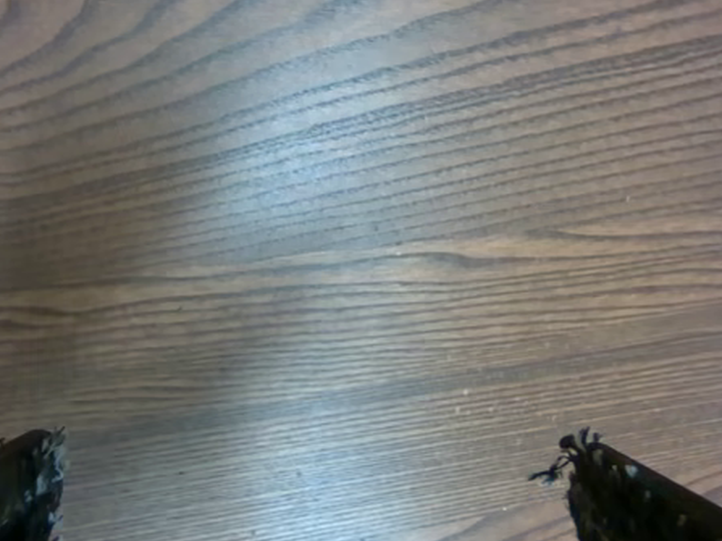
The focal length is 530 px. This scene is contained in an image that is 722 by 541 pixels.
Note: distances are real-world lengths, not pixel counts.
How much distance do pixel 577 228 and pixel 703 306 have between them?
0.337ft

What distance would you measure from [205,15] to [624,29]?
21.4 centimetres

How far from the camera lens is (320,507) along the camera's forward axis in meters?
0.280

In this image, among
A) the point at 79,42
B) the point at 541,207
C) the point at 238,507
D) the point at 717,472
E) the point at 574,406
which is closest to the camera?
the point at 79,42

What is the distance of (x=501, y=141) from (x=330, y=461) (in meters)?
0.190

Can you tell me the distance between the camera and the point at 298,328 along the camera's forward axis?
26.1cm

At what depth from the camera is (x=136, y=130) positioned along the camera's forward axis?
0.228 meters

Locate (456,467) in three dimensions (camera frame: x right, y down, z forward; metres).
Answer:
(0.053, 0.111, 0.299)

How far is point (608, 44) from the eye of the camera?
0.930 ft

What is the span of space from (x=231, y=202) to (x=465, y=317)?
13.6cm

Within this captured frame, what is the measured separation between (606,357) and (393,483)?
0.144m

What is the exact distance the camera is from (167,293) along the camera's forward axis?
0.793ft

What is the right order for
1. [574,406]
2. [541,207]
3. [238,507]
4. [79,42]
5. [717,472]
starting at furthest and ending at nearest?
[717,472] > [574,406] > [541,207] > [238,507] > [79,42]

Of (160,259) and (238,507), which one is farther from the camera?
(238,507)

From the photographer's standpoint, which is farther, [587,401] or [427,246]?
[587,401]

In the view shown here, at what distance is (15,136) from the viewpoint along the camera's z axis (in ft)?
0.705

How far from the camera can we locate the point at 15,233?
0.722ft

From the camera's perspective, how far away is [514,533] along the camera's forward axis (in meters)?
0.317

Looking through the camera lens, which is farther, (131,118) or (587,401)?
(587,401)

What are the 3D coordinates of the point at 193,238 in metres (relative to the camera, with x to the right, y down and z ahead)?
(-0.079, -0.015, 0.241)

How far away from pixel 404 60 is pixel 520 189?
9.0 centimetres

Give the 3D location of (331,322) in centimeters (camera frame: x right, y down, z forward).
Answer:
(-1.5, 2.6, 26.6)

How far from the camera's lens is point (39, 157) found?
0.717 feet
